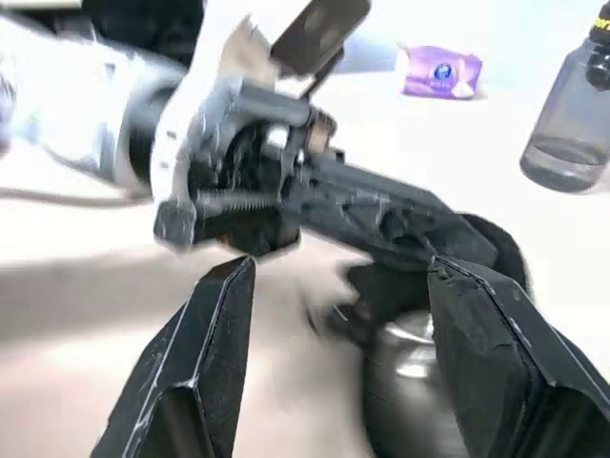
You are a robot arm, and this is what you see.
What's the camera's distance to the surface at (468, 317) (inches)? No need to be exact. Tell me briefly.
It's about 3 in away.
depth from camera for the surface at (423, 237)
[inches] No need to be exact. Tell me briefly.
4 in from the camera.
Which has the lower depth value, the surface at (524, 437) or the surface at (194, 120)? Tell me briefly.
The surface at (524, 437) is closer.
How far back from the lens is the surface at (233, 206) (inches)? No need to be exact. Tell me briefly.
Roughly 5 in from the viewpoint.
